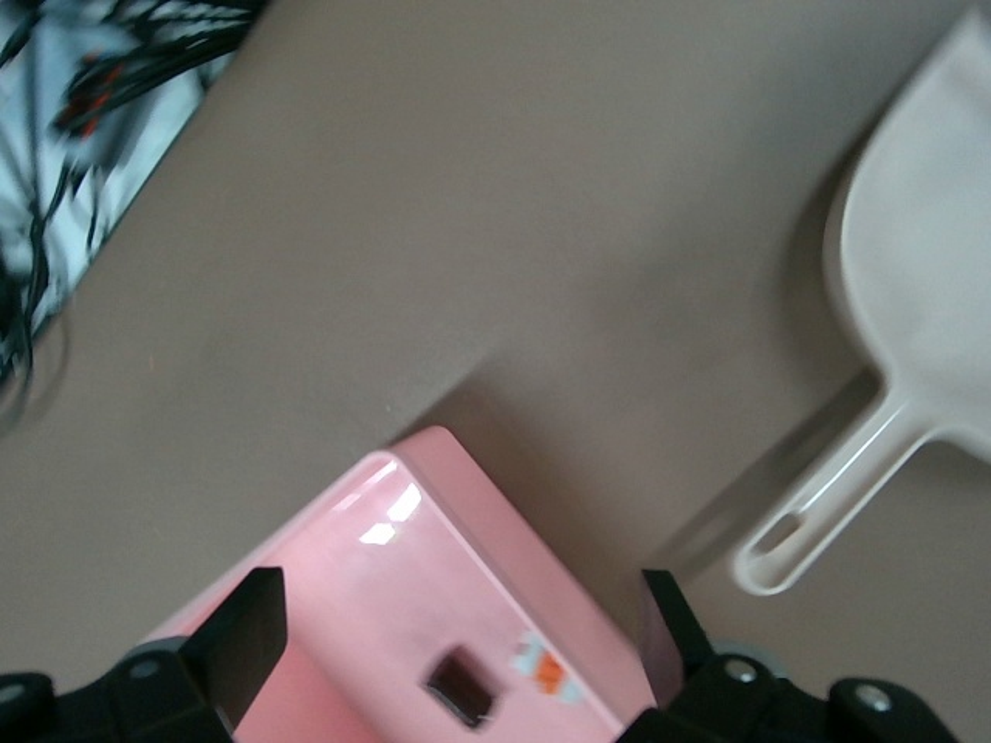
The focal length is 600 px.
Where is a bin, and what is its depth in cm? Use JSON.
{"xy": [355, 581], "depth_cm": 45.7}
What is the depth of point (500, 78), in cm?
37.6
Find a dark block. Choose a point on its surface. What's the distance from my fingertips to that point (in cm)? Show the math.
Where the fingertips would meet: pixel (462, 605), depth ≈ 16.4 cm
Dark block: pixel (459, 688), depth ≈ 44.0 cm
Ahead = object depth - fingertip depth = 44.0 - 16.4 = 27.6 cm
Right of the fingertips ≈ -2.0 cm
Down from the fingertips ≈ 16.6 cm
Distance = √(ahead² + right² + down²) = √(27.6² + (-2.0)² + 16.6²) = 32.3 cm
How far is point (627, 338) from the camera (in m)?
0.387
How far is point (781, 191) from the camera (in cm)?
35.5
